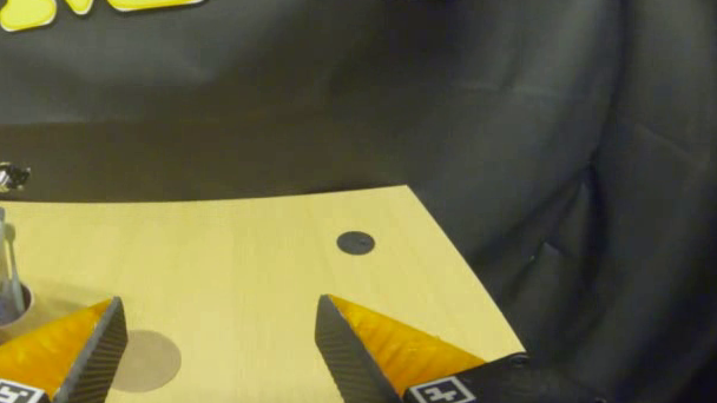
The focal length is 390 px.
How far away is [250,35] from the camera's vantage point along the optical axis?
0.450 m

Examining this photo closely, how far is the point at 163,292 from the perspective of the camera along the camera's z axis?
0.406 meters

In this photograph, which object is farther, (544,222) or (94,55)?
(544,222)

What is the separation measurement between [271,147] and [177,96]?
0.174 m

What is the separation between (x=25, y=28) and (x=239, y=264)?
540 mm

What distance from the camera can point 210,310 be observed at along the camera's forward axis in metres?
0.396

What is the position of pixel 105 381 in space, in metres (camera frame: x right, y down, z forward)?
(-0.076, 0.075, 0.095)

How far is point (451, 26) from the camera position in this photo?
1.589ft

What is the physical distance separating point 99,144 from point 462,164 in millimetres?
608

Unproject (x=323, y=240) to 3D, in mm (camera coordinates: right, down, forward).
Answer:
(-48, 65, 547)

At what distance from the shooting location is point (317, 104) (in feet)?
1.776

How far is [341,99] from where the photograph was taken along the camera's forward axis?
0.544 m

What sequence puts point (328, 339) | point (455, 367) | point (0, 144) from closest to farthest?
point (455, 367) → point (328, 339) → point (0, 144)

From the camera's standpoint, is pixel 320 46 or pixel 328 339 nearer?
pixel 328 339

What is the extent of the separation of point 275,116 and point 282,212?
6.93 inches

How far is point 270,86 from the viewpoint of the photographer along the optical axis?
0.505m

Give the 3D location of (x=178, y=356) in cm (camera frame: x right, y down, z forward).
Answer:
(-16.3, 18.7, 32.7)

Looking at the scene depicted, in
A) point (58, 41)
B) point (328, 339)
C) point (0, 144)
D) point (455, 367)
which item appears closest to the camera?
point (455, 367)

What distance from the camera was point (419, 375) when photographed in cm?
10.2

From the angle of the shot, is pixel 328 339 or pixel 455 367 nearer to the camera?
pixel 455 367

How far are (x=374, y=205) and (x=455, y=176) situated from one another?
156 mm

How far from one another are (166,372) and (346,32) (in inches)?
20.07

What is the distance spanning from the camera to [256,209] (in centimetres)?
60.4
